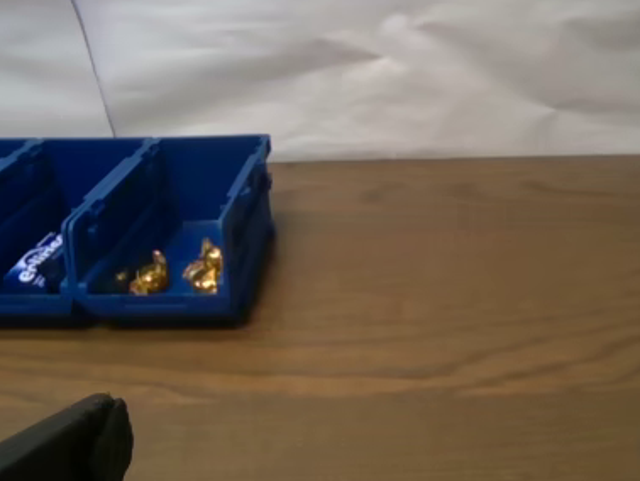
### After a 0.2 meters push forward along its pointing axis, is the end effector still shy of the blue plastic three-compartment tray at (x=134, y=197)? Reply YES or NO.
YES

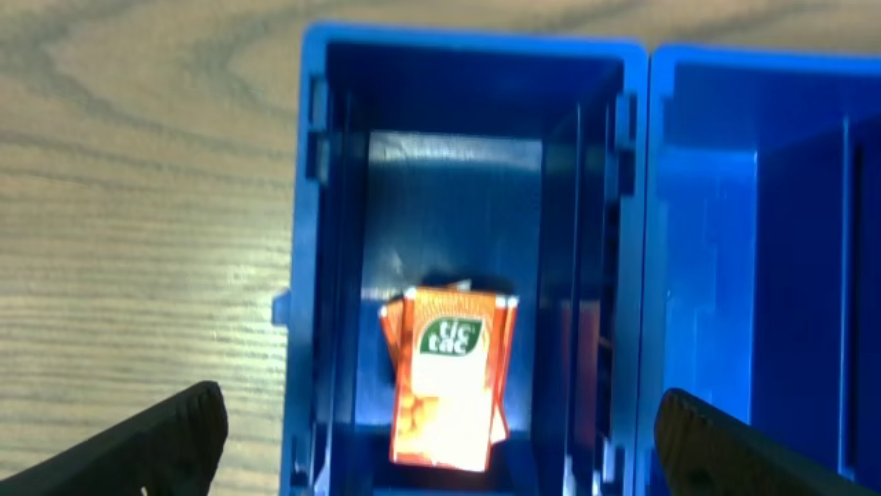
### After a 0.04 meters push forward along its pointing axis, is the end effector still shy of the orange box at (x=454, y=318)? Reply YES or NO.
YES

